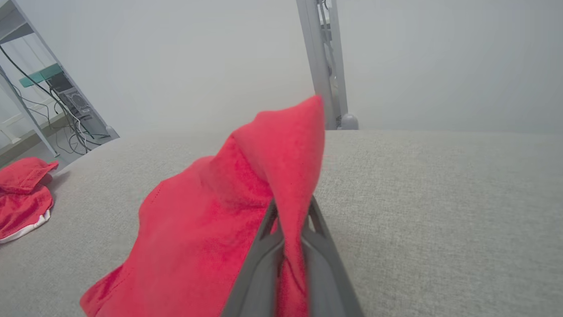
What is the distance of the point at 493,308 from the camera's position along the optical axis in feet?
0.393

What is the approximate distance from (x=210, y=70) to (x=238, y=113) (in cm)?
13.2

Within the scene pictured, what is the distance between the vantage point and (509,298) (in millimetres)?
122

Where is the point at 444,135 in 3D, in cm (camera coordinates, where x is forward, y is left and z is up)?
(26.5, -17.6, 2.5)

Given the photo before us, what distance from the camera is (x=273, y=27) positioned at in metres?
0.552

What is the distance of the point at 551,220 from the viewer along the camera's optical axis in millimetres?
151

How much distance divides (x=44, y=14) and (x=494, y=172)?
1240 millimetres

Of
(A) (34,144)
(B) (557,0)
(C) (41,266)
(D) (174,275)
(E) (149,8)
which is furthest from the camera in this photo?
(A) (34,144)

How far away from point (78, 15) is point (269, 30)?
632 mm

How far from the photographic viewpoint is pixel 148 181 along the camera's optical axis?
13.22 inches

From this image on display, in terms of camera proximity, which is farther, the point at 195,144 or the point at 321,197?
the point at 195,144

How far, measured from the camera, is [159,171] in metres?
0.354

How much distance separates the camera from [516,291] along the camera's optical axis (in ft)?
0.405

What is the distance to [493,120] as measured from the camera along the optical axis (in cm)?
47.8

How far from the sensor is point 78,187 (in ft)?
1.268

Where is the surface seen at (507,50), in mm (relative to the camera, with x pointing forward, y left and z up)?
(406, -376, 181)

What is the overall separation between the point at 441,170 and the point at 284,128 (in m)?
0.191

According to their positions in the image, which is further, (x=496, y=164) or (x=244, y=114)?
(x=244, y=114)

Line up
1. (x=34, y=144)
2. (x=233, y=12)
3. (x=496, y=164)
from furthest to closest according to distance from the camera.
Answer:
(x=34, y=144)
(x=233, y=12)
(x=496, y=164)

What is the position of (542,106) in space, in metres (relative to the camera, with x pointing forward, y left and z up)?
(0.426, -0.470, 0.096)

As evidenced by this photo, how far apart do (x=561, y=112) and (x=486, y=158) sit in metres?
0.383

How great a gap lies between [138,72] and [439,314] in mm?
947

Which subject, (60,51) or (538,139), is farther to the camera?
(60,51)
